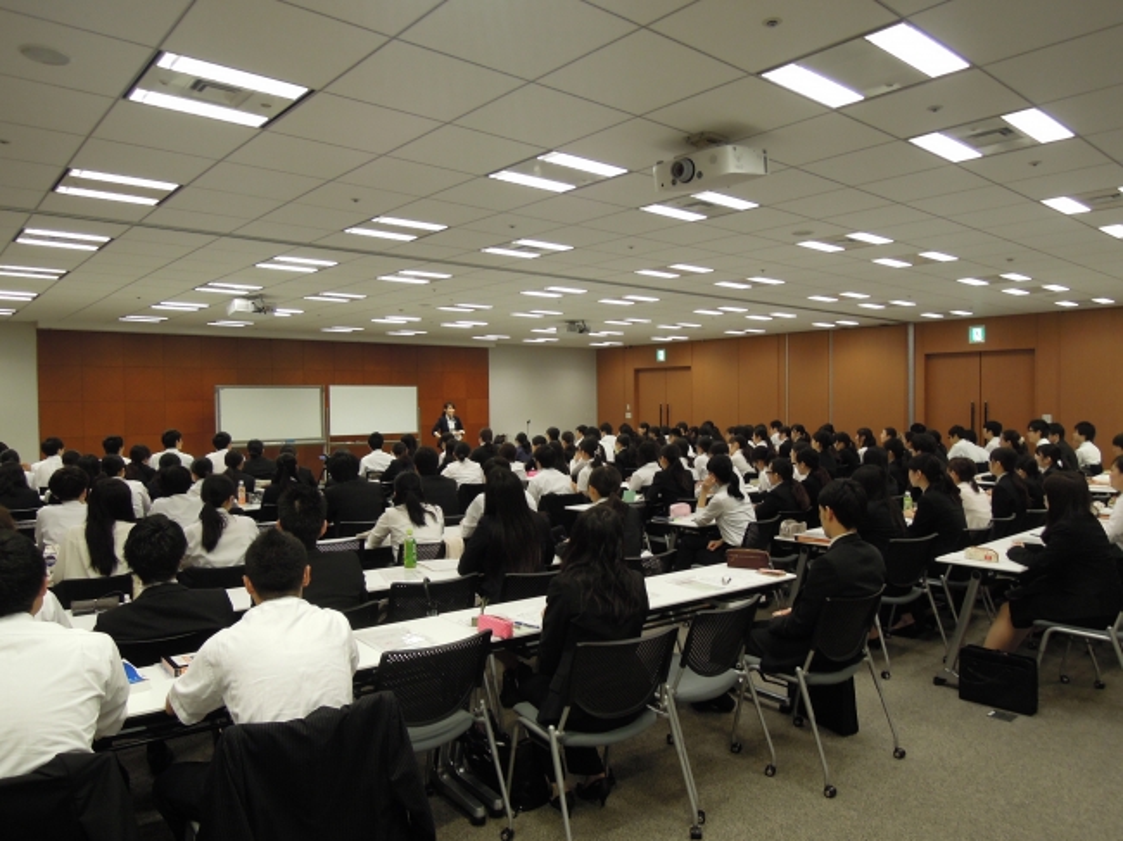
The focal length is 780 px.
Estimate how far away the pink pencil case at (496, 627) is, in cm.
329.1
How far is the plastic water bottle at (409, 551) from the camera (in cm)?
434.4
